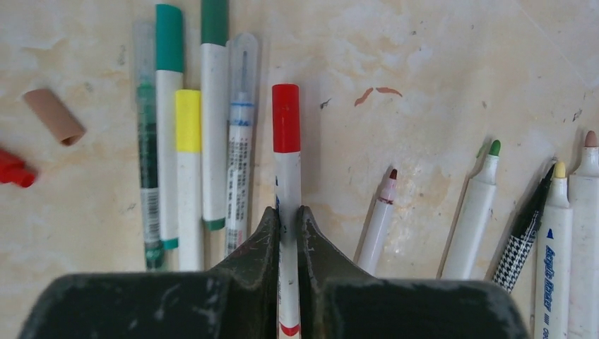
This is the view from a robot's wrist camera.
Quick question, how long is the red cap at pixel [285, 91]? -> 1.2 inches
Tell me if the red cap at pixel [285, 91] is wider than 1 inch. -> no
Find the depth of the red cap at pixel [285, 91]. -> 5.3 inches
